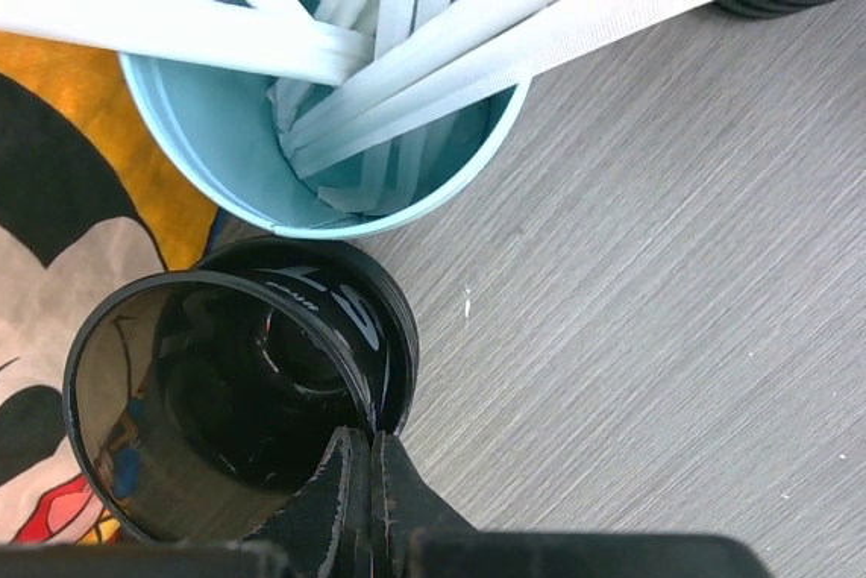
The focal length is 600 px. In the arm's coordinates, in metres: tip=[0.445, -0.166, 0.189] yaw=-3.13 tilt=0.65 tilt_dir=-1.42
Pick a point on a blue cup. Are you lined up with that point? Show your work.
Blue cup: at (207, 114)
Spot straight below the gripper: (384, 395)
Gap right in the picture ~ -0.054 m
Gap up in the picture ~ 0.085 m
Picture right, in the arm's axes = (cos(yaw), sin(yaw)) = (cos(-3.13), sin(-3.13)) = (-1.000, -0.012)
Picture up, in the arm's axes = (-sin(yaw), cos(yaw)) = (0.012, -1.000)
Move = gap right * picture right + gap up * picture up = -0.054 * (-1.000, -0.012) + 0.085 * (0.012, -1.000) = (0.055, -0.084) m
Goal = tip + move = (0.445, -0.166) + (0.055, -0.084) = (0.500, -0.250) m
Distance to move = sqrt(0.055**2 + (-0.084)**2) = 0.100 m
Lined up (within 0.02 m)? 0.100 >= 0.02, so no
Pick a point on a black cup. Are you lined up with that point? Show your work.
Black cup: at (214, 378)
Spot straight below the gripper: (384, 395)
Gap right in the picture ~ -0.062 m
Gap up in the picture ~ -0.001 m
Picture right, in the arm's axes = (cos(yaw), sin(yaw)) = (cos(-3.13), sin(-3.13)) = (-1.000, -0.012)
Picture up, in the arm's axes = (-sin(yaw), cos(yaw)) = (0.012, -1.000)
Move = gap right * picture right + gap up * picture up = -0.062 * (-1.000, -0.012) + (-0.001) * (0.012, -1.000) = (0.062, 0.002) m
Goal = tip + move = (0.445, -0.166) + (0.062, 0.002) = (0.507, -0.164) m
Distance to move = sqrt(0.062**2 + 0.002**2) = 0.062 m
Lined up (within 0.02 m)? 0.062 >= 0.02, so no
